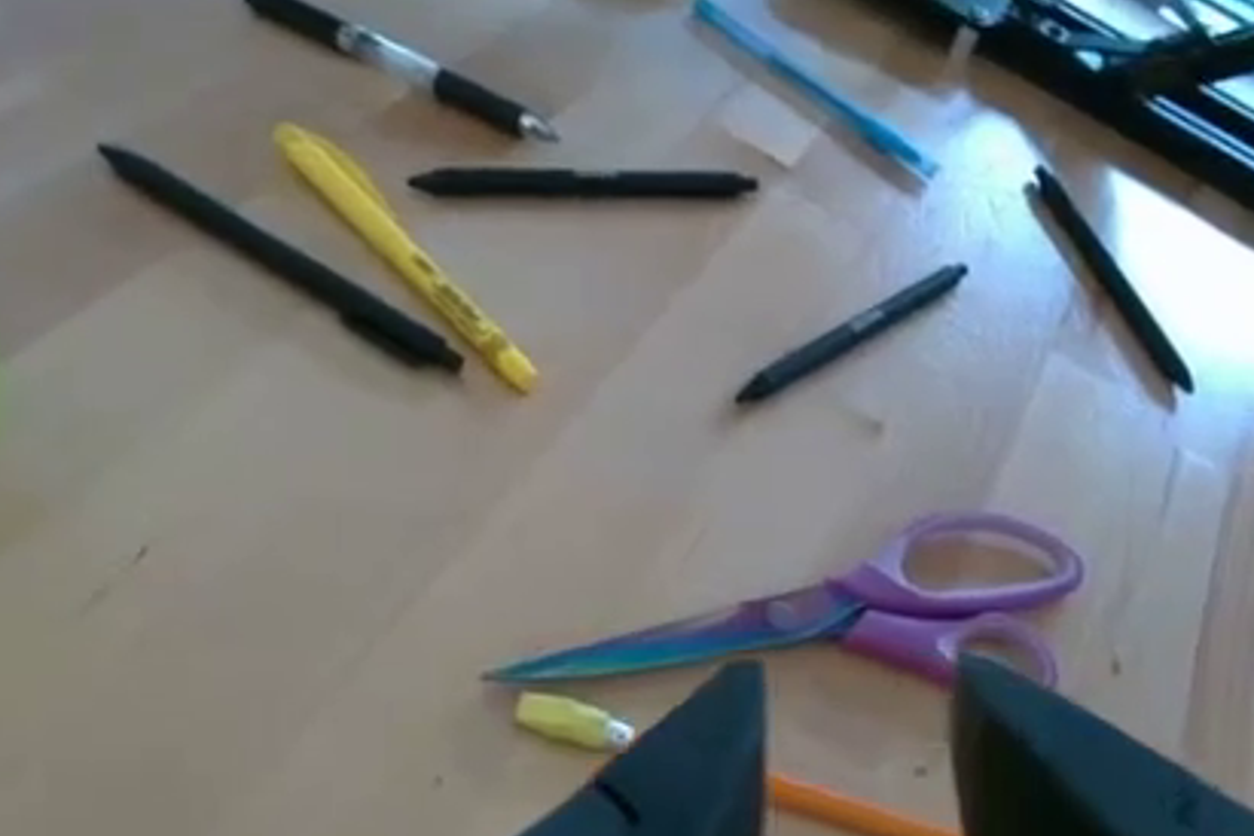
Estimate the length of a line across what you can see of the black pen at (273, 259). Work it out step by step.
True size ≈ 14.2 cm
Edges: (105, 157), (457, 371)
Size in pixels = √((457 − 105)² + (371 − 157)²) = 412 px
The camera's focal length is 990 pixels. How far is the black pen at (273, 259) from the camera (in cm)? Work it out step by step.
Depth = focal length × true size / size in pixels = 990 × 14.2 / 412 = 34.1 cm
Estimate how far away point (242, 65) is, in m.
0.383
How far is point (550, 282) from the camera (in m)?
0.368
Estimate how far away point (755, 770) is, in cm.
8.9
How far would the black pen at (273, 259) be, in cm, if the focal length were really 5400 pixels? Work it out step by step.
Depth = focal length × true size / size in pixels = 5400 × 14.2 / 412 = 186.1 cm
